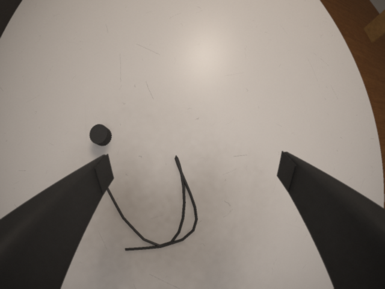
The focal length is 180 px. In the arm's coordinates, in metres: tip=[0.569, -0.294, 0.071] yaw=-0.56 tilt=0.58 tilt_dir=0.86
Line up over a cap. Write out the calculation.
Cap: at (100, 135)
Where the gripper would land: (187, 170)
Offset right in the image ≈ -0.091 m
Offset up in the image ≈ 0.035 m
Image right, in the arm's axes = (cos(yaw), sin(yaw)) = (cos(-0.56), sin(-0.56)) = (0.847, -0.531)
Image up, in the arm's axes = (-sin(yaw), cos(yaw)) = (0.531, 0.847)
Move = offset right · image right + offset up · image up = -0.091 · (0.847, -0.531) + 0.035 · (0.531, 0.847) = (-0.058, 0.078) m
Target = tip + move = (0.569, -0.294) + (-0.058, 0.078) = (0.511, -0.216) m
Distance to move = √((-0.058)² + 0.078²) = 0.097 m
Already lined up (within 0.02 m)? 0.097 ≥ 0.02, so no
